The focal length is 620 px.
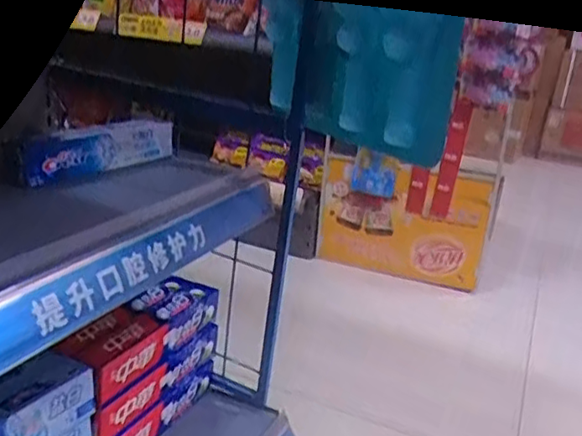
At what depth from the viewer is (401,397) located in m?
1.125

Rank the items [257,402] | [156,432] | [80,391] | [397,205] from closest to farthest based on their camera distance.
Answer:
1. [80,391]
2. [156,432]
3. [257,402]
4. [397,205]

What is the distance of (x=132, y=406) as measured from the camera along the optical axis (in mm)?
640

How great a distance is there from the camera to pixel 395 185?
1511 mm

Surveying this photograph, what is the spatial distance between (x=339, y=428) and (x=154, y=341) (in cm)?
50.5

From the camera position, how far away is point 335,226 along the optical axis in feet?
5.330

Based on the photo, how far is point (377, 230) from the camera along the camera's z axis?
1.607 m

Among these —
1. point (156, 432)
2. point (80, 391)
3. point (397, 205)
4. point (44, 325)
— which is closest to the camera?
point (44, 325)

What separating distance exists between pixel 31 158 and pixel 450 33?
39.0 centimetres

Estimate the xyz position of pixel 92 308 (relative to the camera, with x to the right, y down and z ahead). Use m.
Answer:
(-0.136, 0.062, 0.422)

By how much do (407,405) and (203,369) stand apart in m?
0.512

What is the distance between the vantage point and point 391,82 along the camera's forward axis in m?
0.573

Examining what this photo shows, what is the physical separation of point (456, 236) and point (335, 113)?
3.298ft

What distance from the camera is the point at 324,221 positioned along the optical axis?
1.617 meters

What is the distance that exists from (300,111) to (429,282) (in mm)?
1054

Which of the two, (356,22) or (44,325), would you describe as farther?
(356,22)

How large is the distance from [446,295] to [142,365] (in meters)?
1.132

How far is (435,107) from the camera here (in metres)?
0.559

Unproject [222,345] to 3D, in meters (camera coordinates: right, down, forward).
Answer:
(-0.086, 0.159, 0.775)

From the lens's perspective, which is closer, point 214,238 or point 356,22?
point 356,22

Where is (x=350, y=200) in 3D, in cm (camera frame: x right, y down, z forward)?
(15.8, -4.5, 162.6)

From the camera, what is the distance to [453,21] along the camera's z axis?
0.541 meters

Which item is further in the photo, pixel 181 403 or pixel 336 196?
pixel 336 196
